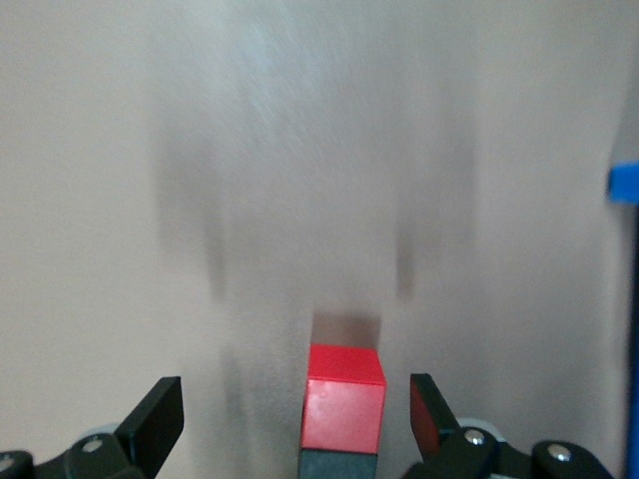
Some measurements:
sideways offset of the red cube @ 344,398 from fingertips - 0.8 in right
